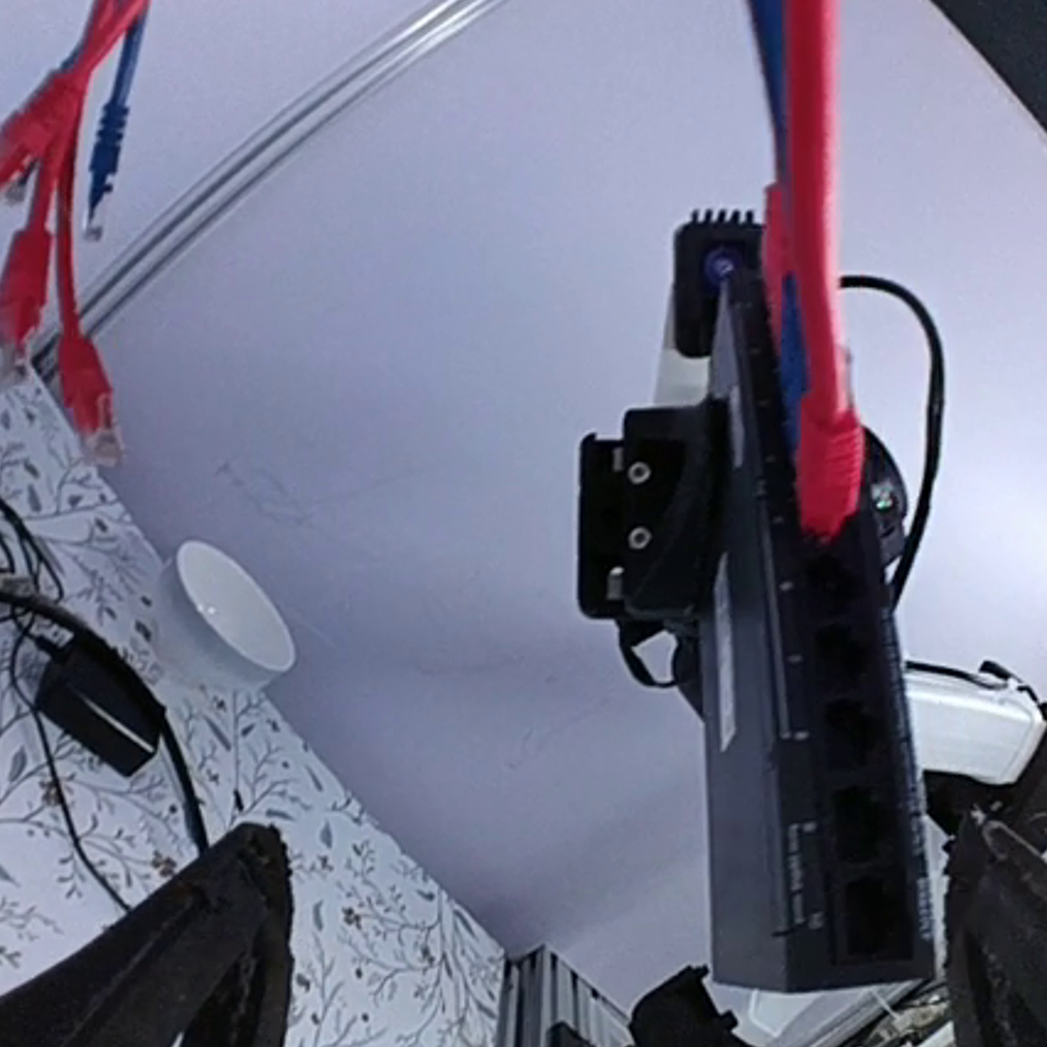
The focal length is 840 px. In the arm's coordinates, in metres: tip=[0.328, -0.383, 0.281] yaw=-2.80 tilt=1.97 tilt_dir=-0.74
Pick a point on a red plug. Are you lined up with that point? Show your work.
Red plug: at (827, 463)
Going straight down, the gripper lands: below the image
Offset right in the image ≈ -0.020 m
Offset up in the image ≈ 0.034 m
Image right, in the arm's axes = (cos(yaw), sin(yaw)) = (cos(-2.80), sin(-2.80)) = (-0.942, -0.335)
Image up, in the arm's axes = (-sin(yaw), cos(yaw)) = (0.335, -0.942)
Move = offset right * image right + offset up * image up = -0.020 * (-0.942, -0.335) + 0.034 * (0.335, -0.942) = (0.030, -0.025) m
Target = tip + move = (0.328, -0.383) + (0.030, -0.025) = (0.358, -0.408) m
Distance to move = sqrt(0.030^2 + (-0.025)^2) = 0.039 m
Lined up (within 0.02 m)? 0.039 >= 0.02, so no
